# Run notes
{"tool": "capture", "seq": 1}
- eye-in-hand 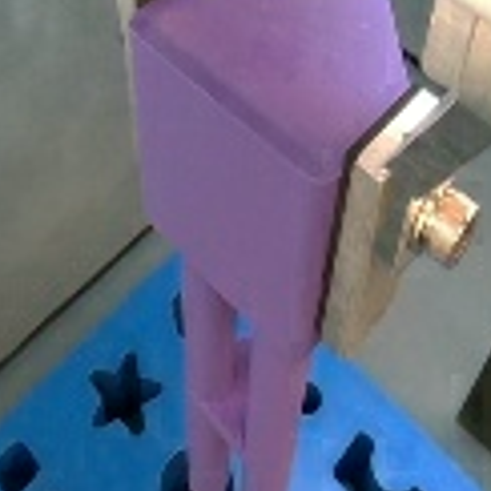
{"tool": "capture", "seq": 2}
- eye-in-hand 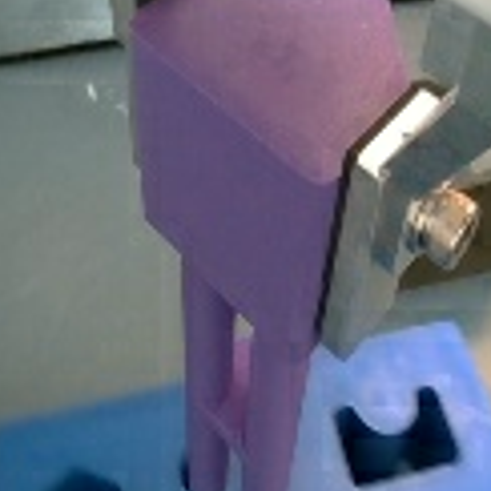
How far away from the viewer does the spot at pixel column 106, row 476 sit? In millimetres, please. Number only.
258
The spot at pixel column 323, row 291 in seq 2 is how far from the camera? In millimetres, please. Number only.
135
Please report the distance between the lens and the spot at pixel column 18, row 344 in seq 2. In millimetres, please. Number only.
356
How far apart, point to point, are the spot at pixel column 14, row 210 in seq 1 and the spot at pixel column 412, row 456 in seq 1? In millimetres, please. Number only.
288
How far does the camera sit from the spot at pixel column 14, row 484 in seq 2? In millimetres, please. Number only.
255
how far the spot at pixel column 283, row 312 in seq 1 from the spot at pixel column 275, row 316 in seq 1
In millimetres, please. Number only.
4
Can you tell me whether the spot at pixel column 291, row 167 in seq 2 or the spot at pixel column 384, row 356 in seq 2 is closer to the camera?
spot at pixel column 291, row 167 in seq 2
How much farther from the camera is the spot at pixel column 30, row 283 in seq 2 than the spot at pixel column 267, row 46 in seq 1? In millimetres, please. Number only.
241
